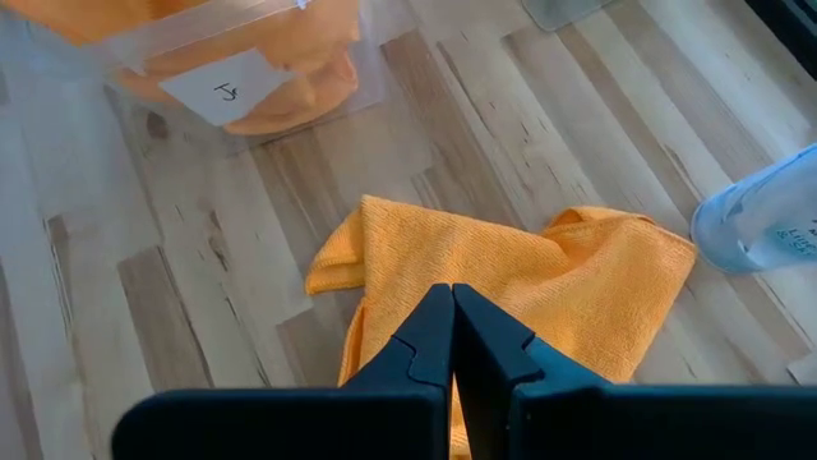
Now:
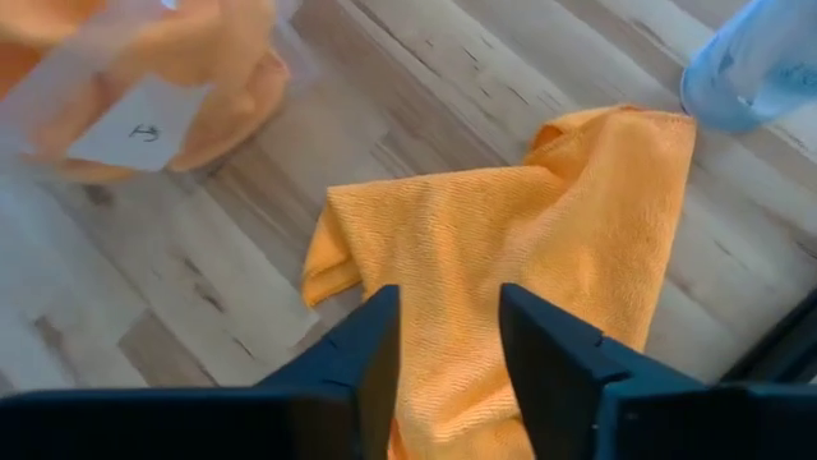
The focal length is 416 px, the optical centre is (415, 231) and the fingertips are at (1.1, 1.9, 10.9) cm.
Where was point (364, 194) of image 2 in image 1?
[394, 212]
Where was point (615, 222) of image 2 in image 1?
[604, 312]
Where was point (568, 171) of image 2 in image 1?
[577, 254]
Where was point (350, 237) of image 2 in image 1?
[368, 243]
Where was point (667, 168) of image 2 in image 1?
[662, 281]
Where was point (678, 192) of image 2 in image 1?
[666, 305]
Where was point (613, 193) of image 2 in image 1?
[610, 286]
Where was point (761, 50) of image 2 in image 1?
[768, 208]
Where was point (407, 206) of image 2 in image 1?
[429, 234]
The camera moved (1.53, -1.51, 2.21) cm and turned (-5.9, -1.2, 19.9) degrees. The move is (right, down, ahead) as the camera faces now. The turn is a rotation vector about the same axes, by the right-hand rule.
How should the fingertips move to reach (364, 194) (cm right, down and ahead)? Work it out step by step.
Same point in image 1: (394, 212)
Lens distortion: small
Corrected for the turn = (394, 212) rotated by (5.9, 1.2, -19.9) degrees = (390, 177)
Disparity in x = 390 - 364 = 26 px
Pixels from centre = 390 - 415 = -25 px
Depth = (focal length × move right - pixels from centre × move ahead) / disparity = (416 × 1.53 - (-25) × 2.21) / 26 = (636.48 - (-55.25)) / 26 = 691.73 / 26 = 26.6 cm
Right of the camera = (x - centre x) × depth / focal length = (364 - 415) × 26.6 / 416 = -3.3 cm
Down from the camera = (y - centre y) × depth / focal length = (194 - 231) × 26.6 / 416 = -2.4 cm
From the fingertips = (right, down, depth) - fingertips = (-3.3, -2.4, 26.6) - (1.1, 1.9, 10.9) = (-4.4, -4.3, 15.7) cm
Is that point where the fingertips would close? no
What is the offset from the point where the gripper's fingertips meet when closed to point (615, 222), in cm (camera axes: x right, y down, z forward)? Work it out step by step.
Same point in image 1: (604, 312)
Lens distortion: small
Corrected for the turn = (604, 312) rotated by (5.9, 1.2, -19.9) degrees = (622, 199)
Disparity in y = 199 - 222 = -23 px
Pixels from centre = 199 - 231 = -32 px
Depth = (focal length × move down - pixels from centre × move ahead) / disparity = (416 × (-1.51) - (-32) × 2.21) / (-23) = (-628.16 - (-70.72)) / (-23) = -557.44 / (-23) = 24.2 cm
Right of the camera = (x - centre x) × depth / focal length = (615 - 415) × 24.2 / 416 = 11.6 cm
Down from the camera = (y - centre y) × depth / focal length = (222 - 231) × 24.2 / 416 = -0.5 cm
From the fingertips = (right, down, depth) - fingertips = (11.6, -0.5, 24.2) - (1.1, 1.9, 10.9) = (10.5, -2.4, 13.3) cm
Is that point where the fingertips would close? no
